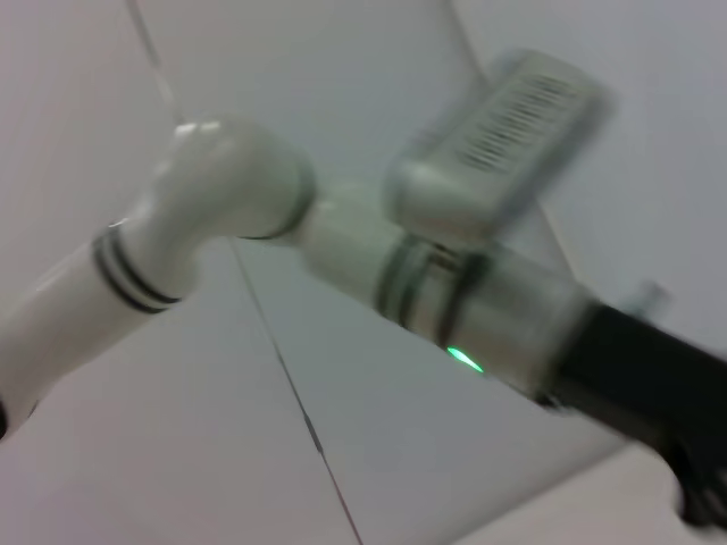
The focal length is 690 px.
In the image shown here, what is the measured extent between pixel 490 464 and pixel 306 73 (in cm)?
51.8

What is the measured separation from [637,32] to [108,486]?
0.708 m

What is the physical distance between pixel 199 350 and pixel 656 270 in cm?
51.7

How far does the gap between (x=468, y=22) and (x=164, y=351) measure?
1.736 feet

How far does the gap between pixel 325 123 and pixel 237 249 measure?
18.3 centimetres

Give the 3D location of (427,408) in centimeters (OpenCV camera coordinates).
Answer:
(6.8, 16.0, 82.3)

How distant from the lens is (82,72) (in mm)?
762

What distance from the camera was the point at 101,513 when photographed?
2.358 feet

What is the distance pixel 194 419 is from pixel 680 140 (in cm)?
58.4

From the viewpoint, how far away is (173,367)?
75.3 centimetres

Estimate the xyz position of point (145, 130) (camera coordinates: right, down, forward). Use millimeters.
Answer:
(-251, -161, 772)

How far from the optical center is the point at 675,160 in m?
0.708

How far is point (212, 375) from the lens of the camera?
763mm

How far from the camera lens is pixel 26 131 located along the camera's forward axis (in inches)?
29.27

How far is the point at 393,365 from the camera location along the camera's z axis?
2.683 ft

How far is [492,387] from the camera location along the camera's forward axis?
2.777 feet

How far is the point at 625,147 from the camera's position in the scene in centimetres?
74.6

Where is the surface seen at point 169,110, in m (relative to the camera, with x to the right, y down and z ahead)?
(-0.226, -0.184, 0.778)
